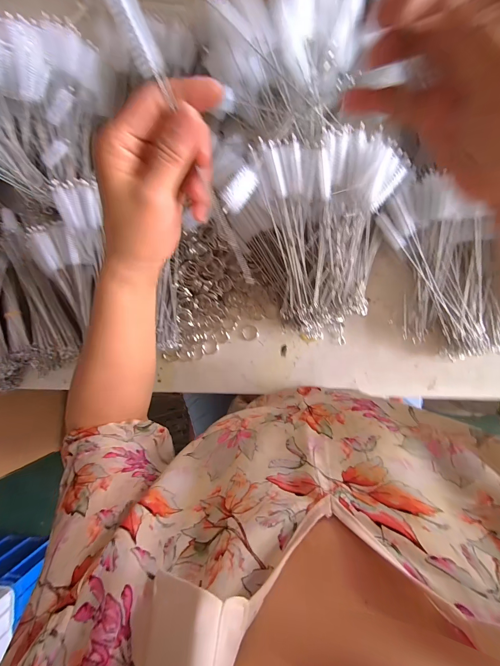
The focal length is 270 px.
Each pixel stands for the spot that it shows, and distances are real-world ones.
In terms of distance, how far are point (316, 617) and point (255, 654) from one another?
3.4 centimetres

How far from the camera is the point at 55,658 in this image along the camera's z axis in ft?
0.48

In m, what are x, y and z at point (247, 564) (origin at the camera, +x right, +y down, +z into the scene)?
(-0.002, 0.139, 0.164)

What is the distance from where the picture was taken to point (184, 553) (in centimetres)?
18.5

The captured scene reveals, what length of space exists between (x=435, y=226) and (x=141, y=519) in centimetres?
43.3

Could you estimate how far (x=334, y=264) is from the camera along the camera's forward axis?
0.35m

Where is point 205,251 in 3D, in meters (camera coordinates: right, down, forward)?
(-0.065, -0.120, 0.402)

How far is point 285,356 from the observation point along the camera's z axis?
0.42 metres

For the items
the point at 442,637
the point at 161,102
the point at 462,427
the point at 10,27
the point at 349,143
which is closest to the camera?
the point at 442,637

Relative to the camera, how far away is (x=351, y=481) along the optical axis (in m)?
0.20

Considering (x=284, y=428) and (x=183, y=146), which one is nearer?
(x=183, y=146)

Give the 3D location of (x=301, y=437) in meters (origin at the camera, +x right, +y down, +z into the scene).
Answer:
(0.046, 0.094, 0.244)

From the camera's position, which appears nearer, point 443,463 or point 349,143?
point 443,463

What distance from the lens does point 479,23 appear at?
0.399ft

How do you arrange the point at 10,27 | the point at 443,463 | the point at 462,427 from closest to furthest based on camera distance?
the point at 443,463 < the point at 462,427 < the point at 10,27

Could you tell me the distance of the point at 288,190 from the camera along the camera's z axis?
31.9 centimetres

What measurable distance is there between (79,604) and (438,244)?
47.3 cm

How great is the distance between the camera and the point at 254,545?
0.17 m

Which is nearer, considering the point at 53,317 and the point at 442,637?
the point at 442,637

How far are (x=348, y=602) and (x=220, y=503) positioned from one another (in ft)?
0.32

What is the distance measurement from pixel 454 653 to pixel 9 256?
61.9 cm

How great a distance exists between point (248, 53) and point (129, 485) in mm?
481

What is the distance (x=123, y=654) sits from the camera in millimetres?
144
